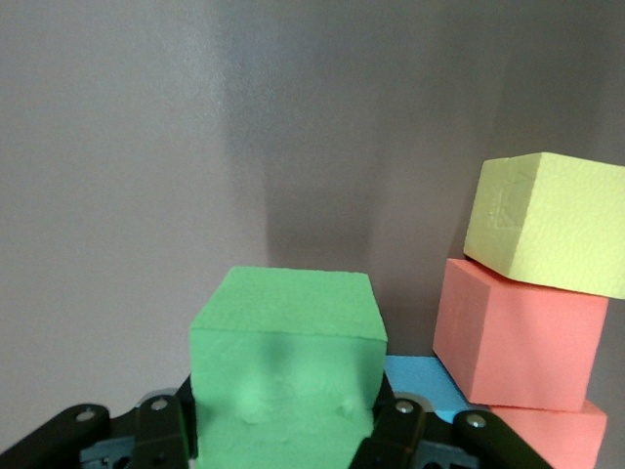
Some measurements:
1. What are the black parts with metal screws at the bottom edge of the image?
Gripper fingers
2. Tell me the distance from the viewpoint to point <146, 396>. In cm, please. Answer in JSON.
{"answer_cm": 24.5}
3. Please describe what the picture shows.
A black gripper is positioned around a green block, with a stack of pink and yellow blocks and a partly hidden blue block nearby, against a plain grey surface.
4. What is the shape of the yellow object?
Roughly a cube
